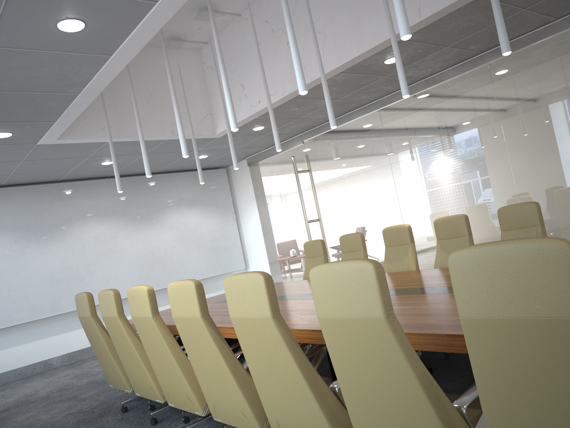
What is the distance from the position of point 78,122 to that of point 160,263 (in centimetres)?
432

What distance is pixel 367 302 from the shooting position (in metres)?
2.15

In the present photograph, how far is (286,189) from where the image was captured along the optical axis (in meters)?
10.6

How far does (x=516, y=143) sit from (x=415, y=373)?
5586 millimetres

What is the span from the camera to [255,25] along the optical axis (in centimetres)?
728

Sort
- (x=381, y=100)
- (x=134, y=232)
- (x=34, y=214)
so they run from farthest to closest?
(x=134, y=232)
(x=34, y=214)
(x=381, y=100)

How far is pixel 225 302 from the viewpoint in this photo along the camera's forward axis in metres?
6.14

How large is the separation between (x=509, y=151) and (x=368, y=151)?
8.23 feet

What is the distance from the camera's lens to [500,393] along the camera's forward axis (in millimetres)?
1813

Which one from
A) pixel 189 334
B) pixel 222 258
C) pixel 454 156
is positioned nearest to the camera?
pixel 189 334

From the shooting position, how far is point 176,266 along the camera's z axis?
35.7 feet

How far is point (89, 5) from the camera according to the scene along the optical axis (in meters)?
3.61

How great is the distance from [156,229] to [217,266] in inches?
66.4

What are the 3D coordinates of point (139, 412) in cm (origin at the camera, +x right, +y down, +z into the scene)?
(-158, 216, 539)

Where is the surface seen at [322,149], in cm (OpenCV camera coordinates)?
(72, -126, 962)

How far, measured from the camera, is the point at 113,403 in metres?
5.96

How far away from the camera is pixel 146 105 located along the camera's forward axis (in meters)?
7.75

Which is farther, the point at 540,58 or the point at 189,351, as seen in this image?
the point at 540,58

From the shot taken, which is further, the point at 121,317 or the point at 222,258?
the point at 222,258

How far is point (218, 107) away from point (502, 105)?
14.4ft

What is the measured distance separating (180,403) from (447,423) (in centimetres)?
276

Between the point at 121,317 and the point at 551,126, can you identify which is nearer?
the point at 121,317

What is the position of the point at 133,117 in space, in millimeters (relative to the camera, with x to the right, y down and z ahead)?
(-2328, -1474, 7577)
